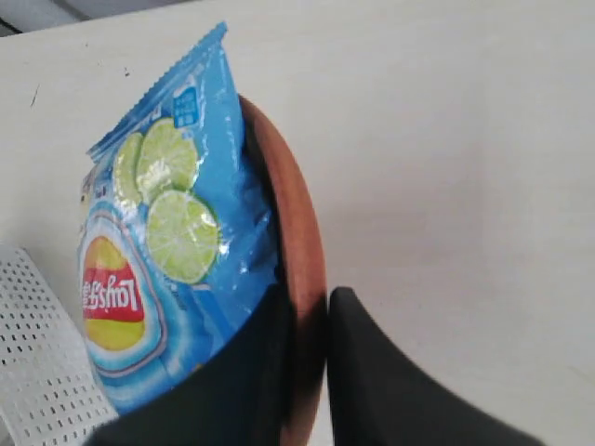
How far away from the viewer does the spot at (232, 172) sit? 11.3 centimeters.
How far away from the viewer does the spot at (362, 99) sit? 30.1 centimeters.
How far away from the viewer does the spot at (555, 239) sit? 24.2 centimeters.
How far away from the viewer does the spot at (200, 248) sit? 11.6 centimeters.
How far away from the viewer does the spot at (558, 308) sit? 23.5 centimeters.
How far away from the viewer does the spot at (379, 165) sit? 28.7 centimeters.
